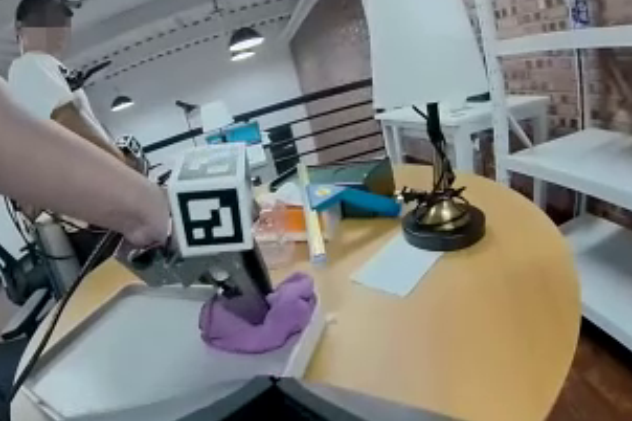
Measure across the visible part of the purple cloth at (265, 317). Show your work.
Real size ≈ 13.1 cm
Edge pixels: (202, 337), (314, 303)
Size in pixels = √((314 − 202)² + (337 − 303)²) = 117 px
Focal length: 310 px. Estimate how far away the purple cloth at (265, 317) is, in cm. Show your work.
Distance from the camera = focal length × real size / size in pixels = 310 × 13.1 / 117 = 34.7 cm
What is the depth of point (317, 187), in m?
0.547
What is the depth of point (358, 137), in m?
3.352
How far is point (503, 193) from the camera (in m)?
0.497
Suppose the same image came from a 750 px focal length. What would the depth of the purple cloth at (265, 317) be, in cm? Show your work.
Distance from the camera = focal length × real size / size in pixels = 750 × 13.1 / 117 = 84.0 cm
